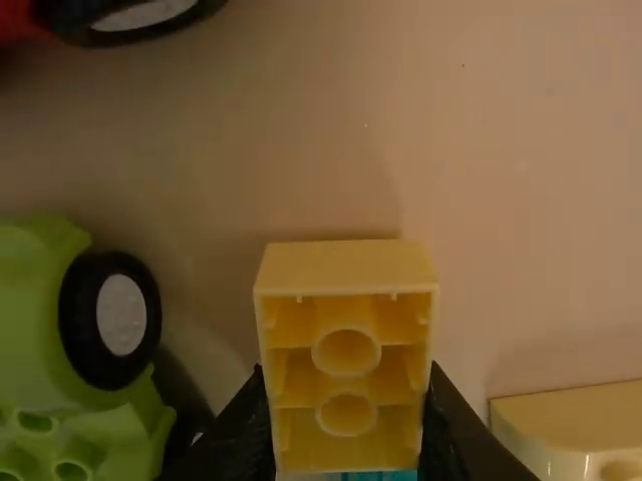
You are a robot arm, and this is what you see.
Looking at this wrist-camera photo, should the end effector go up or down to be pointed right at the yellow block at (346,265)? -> up
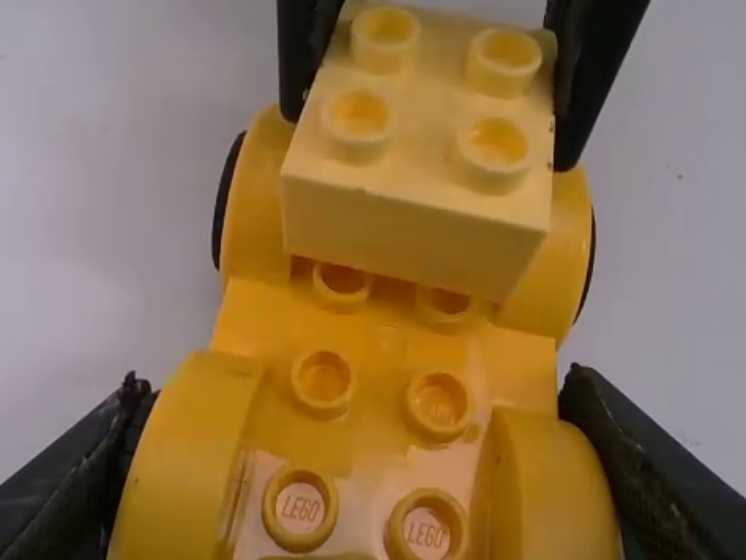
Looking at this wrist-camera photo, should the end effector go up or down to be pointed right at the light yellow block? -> up
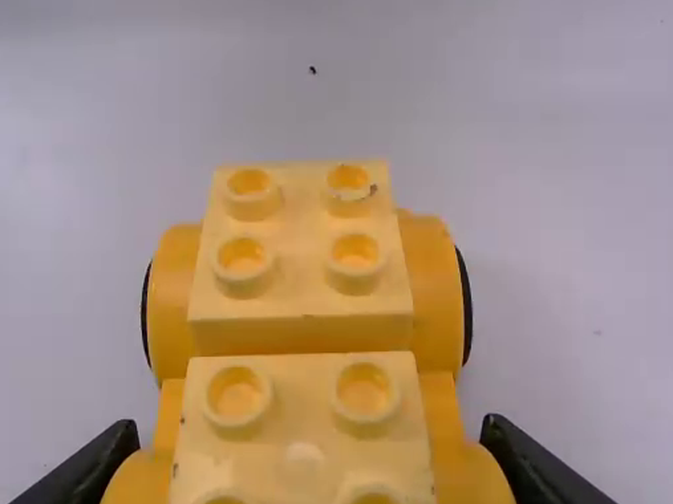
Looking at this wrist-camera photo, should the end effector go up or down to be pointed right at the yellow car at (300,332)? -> up
